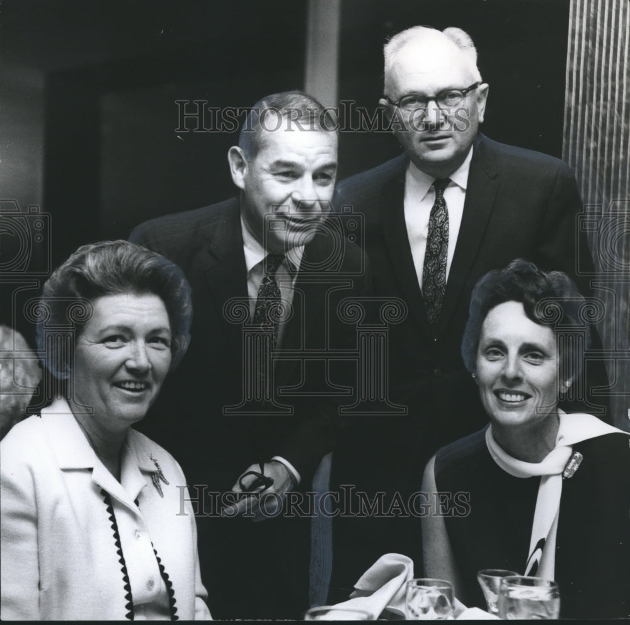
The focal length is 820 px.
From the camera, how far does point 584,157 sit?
374 centimetres

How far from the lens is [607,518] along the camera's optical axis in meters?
3.74

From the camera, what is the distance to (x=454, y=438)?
3.68 meters

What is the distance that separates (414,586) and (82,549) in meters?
1.44

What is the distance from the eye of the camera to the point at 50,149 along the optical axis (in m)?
3.58

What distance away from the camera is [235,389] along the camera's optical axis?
3.60 meters

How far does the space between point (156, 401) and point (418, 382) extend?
115 cm

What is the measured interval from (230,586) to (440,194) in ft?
6.47

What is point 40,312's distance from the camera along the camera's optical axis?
354cm

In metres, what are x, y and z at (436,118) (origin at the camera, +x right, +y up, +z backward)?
(0.54, 0.86, -3.64)

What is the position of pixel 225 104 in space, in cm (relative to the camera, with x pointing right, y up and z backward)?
(-40, 92, -362)

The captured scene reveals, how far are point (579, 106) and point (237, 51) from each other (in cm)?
157

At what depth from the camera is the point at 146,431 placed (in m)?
3.56

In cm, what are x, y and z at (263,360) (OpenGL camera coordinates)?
(-23, -21, -361)

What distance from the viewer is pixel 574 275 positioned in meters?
3.73

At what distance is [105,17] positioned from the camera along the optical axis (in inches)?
144

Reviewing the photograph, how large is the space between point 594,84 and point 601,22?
0.29 m

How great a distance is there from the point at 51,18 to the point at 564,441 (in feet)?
9.78
